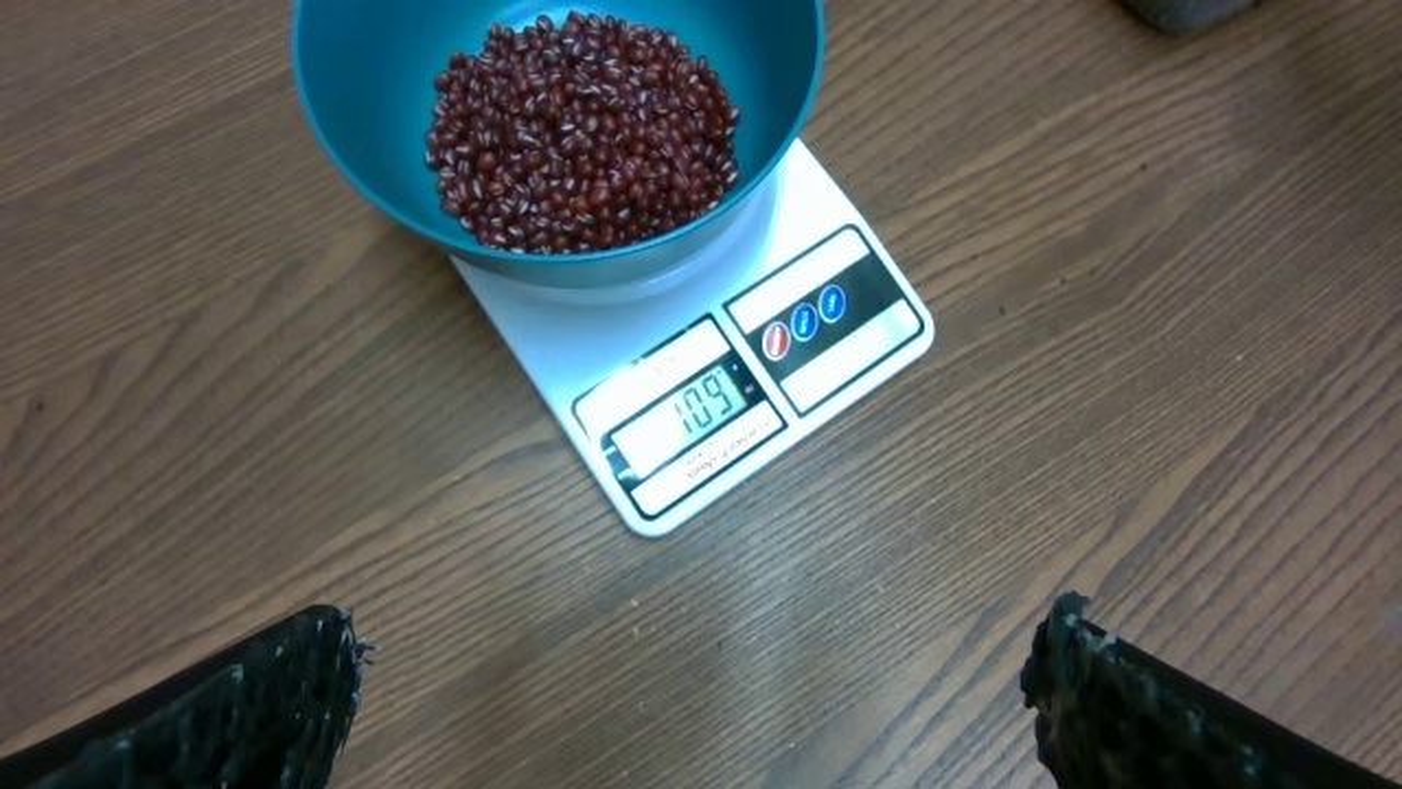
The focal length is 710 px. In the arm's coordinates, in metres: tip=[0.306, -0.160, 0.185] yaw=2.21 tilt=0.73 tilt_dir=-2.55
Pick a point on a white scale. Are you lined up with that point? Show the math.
White scale: pixel (693, 364)
Where the gripper would land if lowered straight down: (681, 613)
Gap right in the image ≈ 0.002 m
Gap up in the image ≈ 0.095 m
Image right, in the arm's axes = (cos(yaw), sin(yaw)) = (cos(2.21), sin(2.21)) = (-0.597, 0.803)
Image up, in the arm's axes = (-sin(yaw), cos(yaw)) = (-0.803, -0.597)
Move = gap right × image right + gap up × image up = 0.002 × (-0.597, 0.803) + 0.095 × (-0.803, -0.597) = (-0.077, -0.055) m
New position = tip + move = (0.306, -0.160) + (-0.077, -0.055) = (0.229, -0.215) m
Length of the move = √((-0.077)² + (-0.055)²) = 0.095 m
Lined up (within 0.02 m)? 0.095 ≥ 0.02, so no
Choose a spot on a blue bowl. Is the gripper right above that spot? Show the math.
Blue bowl: pixel (373, 44)
Where the gripper would land if lowered straight down: (681, 613)
Gap right in the image ≈ -0.113 m
Gap up in the image ≈ 0.192 m
Image right, in the arm's axes = (cos(yaw), sin(yaw)) = (cos(2.21), sin(2.21)) = (-0.597, 0.803)
Image up, in the arm's axes = (-sin(yaw), cos(yaw)) = (-0.803, -0.597)
Move = gap right × image right + gap up × image up = -0.113 × (-0.597, 0.803) + 0.192 × (-0.803, -0.597) = (-0.087, -0.205) m
New position = tip + move = (0.306, -0.160) + (-0.087, -0.205) = (0.219, -0.365) m
Length of the move = √((-0.087)² + (-0.205)²) = 0.223 m
Lined up (within 0.02 m)? 0.223 ≥ 0.02, so no
